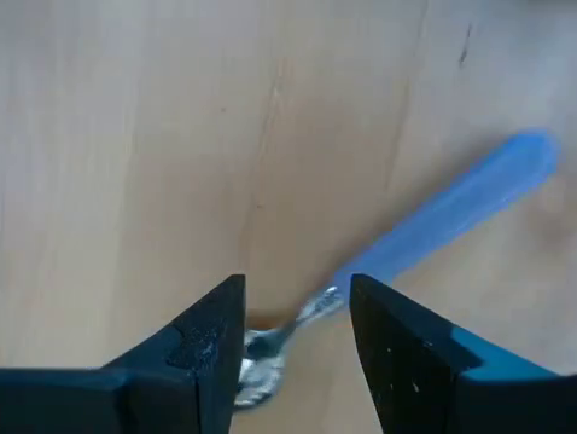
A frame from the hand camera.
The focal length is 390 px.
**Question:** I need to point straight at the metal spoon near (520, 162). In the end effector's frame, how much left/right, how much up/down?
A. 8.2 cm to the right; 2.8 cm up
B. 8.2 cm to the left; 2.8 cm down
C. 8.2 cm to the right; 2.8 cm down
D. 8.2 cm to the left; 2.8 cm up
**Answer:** A

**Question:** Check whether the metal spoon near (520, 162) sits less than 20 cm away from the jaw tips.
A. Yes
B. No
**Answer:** A

